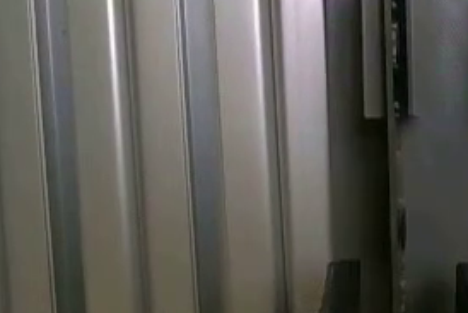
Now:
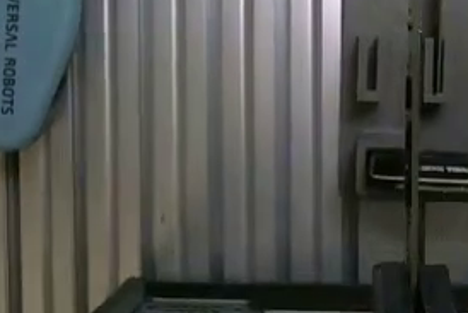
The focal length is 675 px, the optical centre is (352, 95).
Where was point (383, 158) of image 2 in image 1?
out of view
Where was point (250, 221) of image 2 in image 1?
out of view
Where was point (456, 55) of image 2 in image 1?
out of view
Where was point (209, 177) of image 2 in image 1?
out of view
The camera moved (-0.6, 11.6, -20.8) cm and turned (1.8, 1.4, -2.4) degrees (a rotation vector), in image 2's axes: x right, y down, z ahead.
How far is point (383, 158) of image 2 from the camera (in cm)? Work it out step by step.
Match in image 1: out of view, so can't triangulate
Depth: about 34.2 cm
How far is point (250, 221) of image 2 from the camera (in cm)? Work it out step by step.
Match in image 1: out of view, so can't triangulate
Depth: about 39.8 cm
